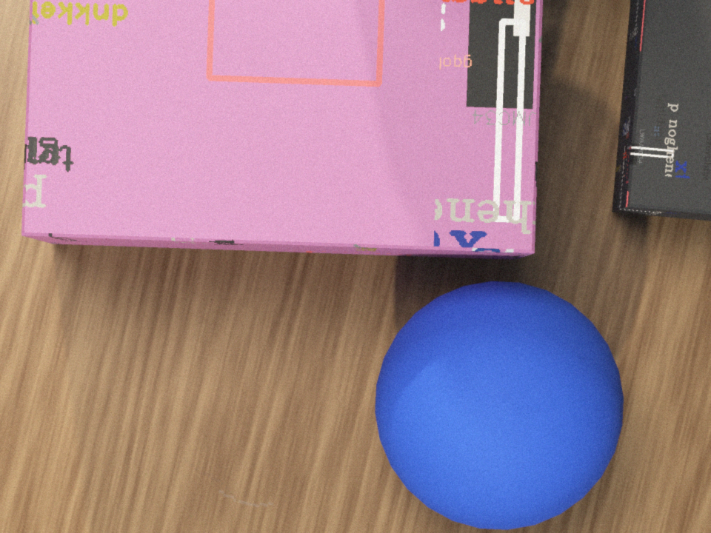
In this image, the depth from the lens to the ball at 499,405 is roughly 70 cm.
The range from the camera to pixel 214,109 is 69 cm.
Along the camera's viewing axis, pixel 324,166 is 69 cm out.
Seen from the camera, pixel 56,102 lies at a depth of 69 cm.
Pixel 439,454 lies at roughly 71 cm from the camera.
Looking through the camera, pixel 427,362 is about 71 cm away.
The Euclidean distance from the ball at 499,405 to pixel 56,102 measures 14 cm.
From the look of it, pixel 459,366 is 70 cm from the camera.
